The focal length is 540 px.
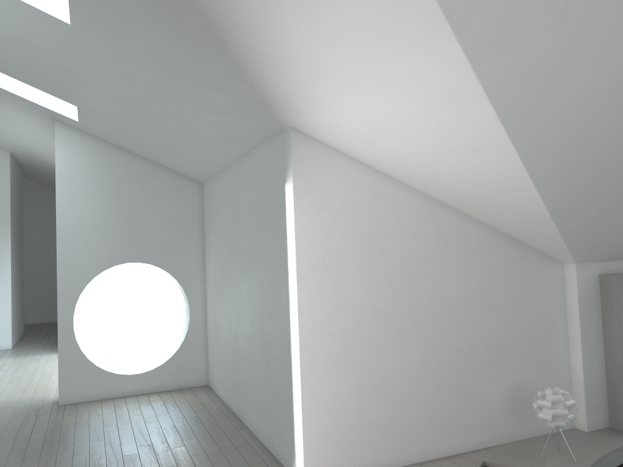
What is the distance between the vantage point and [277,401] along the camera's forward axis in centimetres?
437

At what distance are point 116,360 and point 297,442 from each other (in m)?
5.76

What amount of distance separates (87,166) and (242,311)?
2.84m

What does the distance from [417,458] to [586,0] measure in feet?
11.2

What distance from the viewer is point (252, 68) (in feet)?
10.7

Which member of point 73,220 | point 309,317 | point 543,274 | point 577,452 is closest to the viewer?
point 309,317

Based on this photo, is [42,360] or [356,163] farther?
[42,360]

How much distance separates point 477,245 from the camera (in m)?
4.57

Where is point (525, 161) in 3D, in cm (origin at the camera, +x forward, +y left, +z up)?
(324, -129, 34)

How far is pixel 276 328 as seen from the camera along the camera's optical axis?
437 centimetres

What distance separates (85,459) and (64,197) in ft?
10.3

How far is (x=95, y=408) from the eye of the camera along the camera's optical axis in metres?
6.08

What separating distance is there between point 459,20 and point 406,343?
106 inches

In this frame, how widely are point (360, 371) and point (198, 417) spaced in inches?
92.6

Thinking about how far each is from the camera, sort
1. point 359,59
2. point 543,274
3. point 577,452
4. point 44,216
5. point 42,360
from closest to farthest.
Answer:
point 359,59, point 577,452, point 543,274, point 42,360, point 44,216

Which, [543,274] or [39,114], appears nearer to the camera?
[543,274]

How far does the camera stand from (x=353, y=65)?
282cm

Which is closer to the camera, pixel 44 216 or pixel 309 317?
pixel 309 317

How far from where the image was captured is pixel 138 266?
1049 centimetres

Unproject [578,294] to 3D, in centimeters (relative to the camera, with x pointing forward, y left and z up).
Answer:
(479, -237, -69)

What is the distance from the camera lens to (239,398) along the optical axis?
5503 millimetres

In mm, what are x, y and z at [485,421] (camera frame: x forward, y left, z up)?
(4480, -1448, -1694)

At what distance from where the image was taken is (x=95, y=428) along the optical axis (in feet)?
17.6
